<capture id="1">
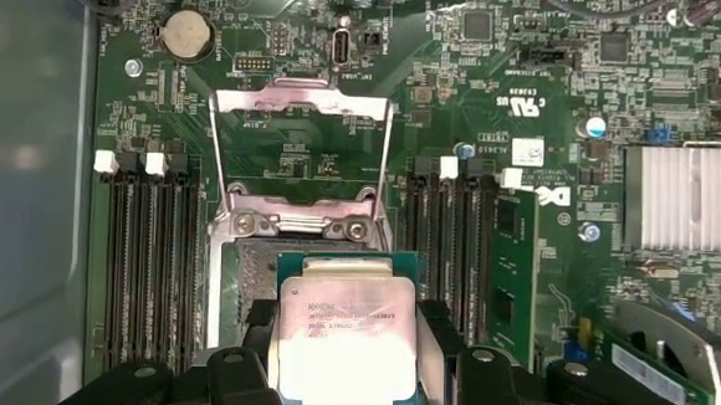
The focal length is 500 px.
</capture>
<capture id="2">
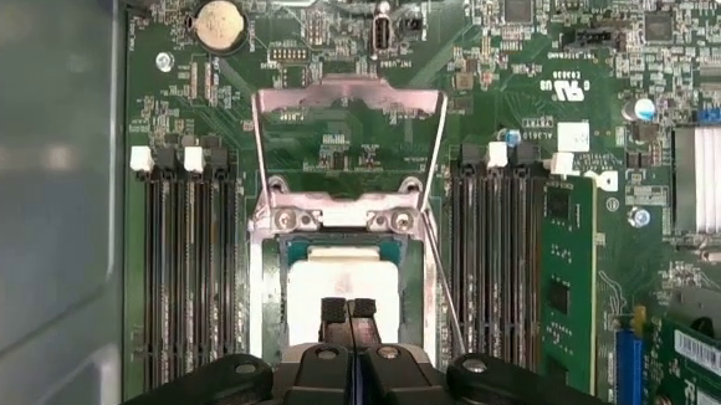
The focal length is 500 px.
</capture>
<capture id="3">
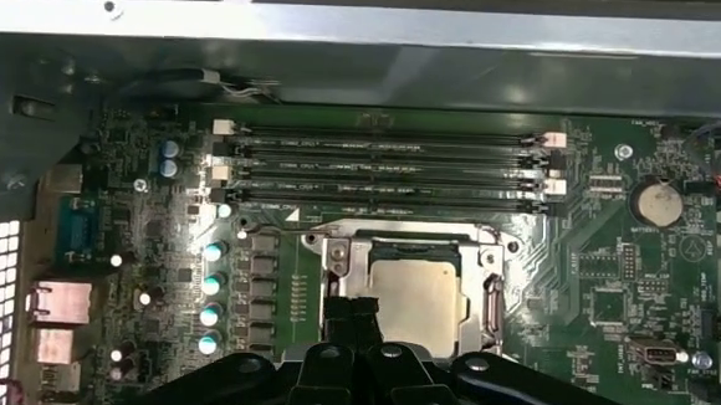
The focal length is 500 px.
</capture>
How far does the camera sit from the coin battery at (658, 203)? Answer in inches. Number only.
8.8
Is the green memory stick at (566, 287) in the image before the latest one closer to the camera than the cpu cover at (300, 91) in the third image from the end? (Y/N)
Y
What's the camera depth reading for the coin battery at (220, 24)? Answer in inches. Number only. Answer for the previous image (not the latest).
7.8
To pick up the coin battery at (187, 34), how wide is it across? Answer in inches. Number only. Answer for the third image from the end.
0.9
